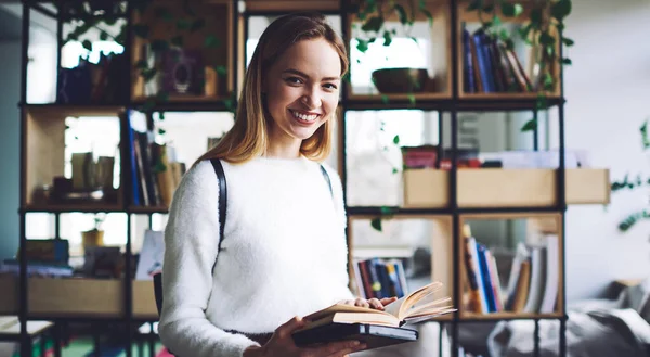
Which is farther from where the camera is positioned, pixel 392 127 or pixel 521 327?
pixel 521 327

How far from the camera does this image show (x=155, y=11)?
7.57ft

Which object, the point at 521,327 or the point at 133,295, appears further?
the point at 521,327

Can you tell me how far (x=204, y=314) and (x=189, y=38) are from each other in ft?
6.15

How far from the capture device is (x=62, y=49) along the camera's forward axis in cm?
255

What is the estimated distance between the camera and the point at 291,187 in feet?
3.74

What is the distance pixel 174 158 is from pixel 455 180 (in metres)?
1.24

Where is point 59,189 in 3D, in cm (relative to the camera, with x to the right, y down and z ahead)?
(-115, 5, 231)

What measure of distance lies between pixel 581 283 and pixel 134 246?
12.7ft

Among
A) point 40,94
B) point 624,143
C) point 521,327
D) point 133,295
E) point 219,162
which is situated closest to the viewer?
point 219,162

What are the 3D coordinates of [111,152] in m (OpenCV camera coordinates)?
(-2.12, -0.26, 5.33)

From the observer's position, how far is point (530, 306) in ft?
7.58

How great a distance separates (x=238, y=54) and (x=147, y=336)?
1.88 meters

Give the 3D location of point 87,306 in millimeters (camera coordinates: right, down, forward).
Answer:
(-1000, 538, 2258)

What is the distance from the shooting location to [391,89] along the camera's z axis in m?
2.30

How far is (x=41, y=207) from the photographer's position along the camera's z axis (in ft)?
7.41

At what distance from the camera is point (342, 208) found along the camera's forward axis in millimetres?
1308

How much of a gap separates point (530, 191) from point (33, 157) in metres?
2.12

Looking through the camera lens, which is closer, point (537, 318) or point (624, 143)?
point (537, 318)

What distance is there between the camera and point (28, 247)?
231 cm

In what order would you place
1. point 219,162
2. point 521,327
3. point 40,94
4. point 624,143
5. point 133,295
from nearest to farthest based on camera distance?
1. point 219,162
2. point 133,295
3. point 521,327
4. point 624,143
5. point 40,94

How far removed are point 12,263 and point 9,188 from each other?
245 cm

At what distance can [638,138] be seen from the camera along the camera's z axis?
157 inches
